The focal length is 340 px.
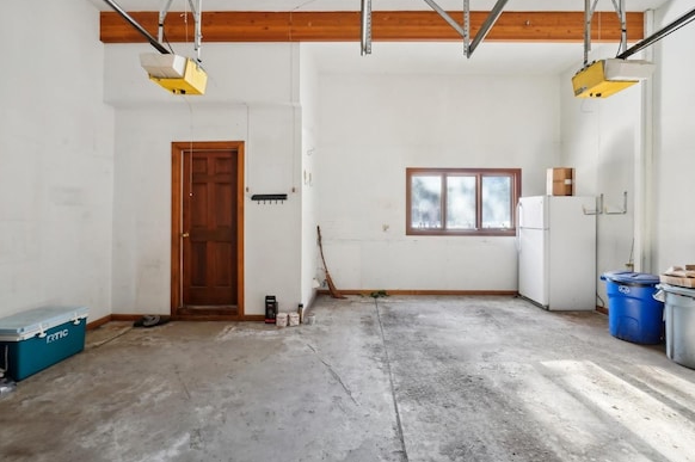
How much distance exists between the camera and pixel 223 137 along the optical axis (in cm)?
439

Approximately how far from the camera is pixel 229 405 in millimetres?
2415

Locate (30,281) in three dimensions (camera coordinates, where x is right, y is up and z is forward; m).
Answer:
(-2.99, -0.47, 3.35)

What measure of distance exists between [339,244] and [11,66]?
4242 millimetres

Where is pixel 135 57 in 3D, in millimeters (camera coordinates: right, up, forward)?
(-2584, 2120, 4247)

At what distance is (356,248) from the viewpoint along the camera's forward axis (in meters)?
5.76

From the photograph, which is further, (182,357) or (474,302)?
(474,302)

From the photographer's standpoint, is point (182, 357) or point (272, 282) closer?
point (182, 357)

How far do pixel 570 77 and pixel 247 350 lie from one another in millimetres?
6118

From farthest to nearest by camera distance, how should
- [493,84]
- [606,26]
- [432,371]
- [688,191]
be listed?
[493,84] > [606,26] > [688,191] > [432,371]

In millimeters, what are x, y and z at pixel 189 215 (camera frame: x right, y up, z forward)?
(-2075, 208, 4572)

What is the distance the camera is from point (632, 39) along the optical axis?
3987mm

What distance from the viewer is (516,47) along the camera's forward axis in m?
4.62

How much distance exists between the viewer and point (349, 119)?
5.73 metres

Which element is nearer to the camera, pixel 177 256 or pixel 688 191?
pixel 688 191

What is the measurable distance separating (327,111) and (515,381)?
472 centimetres

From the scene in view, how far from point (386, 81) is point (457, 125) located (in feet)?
4.68

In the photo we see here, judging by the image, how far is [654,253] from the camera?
12.5ft

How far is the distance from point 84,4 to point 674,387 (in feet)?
22.3

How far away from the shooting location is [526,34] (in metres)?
4.03

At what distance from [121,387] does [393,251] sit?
4043mm

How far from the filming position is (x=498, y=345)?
3448 millimetres

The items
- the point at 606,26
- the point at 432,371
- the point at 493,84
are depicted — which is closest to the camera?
the point at 432,371
